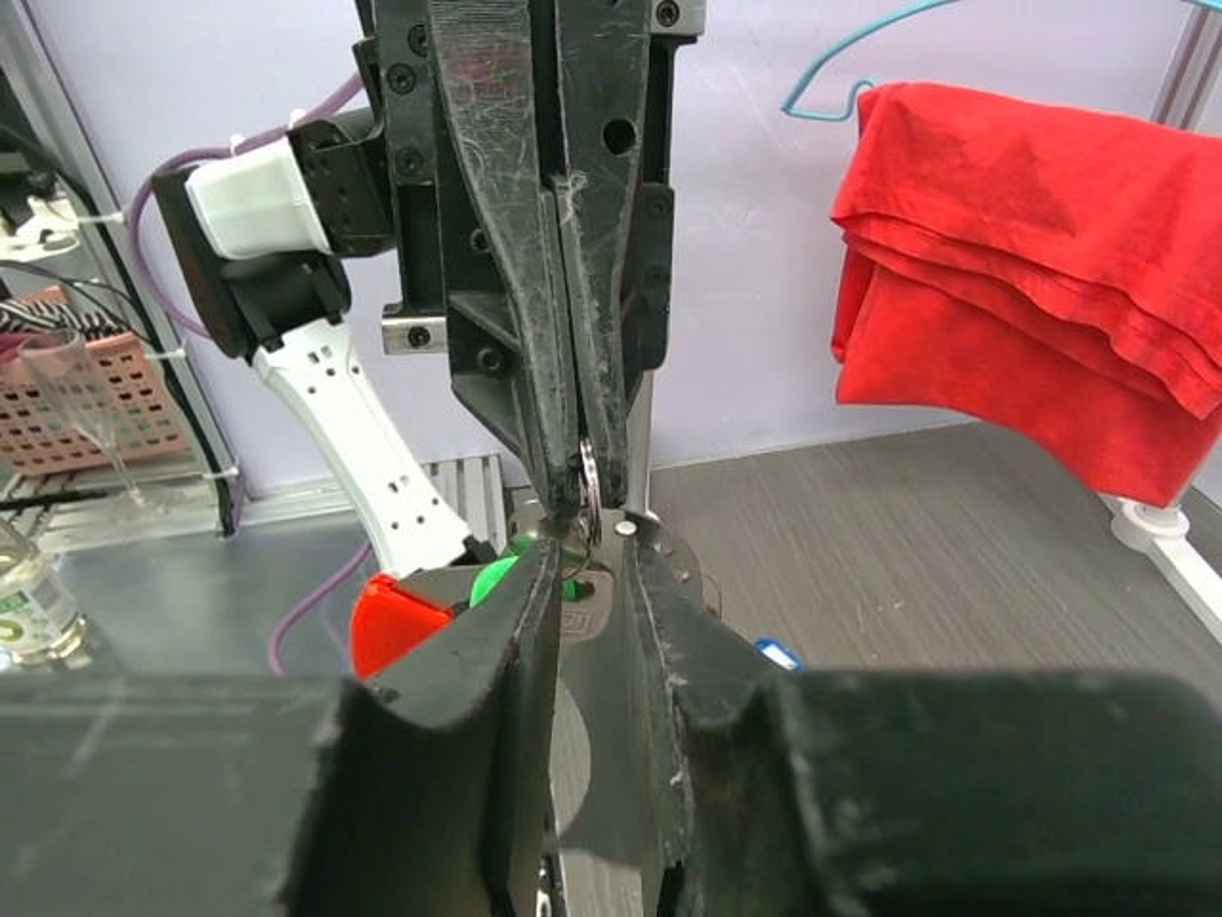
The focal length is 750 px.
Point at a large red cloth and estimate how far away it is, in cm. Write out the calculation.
Position in the image: (1033, 277)
Opposite edges: (1008, 427), (1064, 107)
Apparent size = √((1064 − 1008)² + (427 − 107)²) = 325 px
Physical size ≈ 25.7 cm
Depth = focal length × physical size / apparent size = 750 × 25.7 / 325 = 59.3 cm
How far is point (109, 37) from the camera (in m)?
0.570
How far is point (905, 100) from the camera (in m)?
0.549
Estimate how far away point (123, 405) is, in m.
0.833
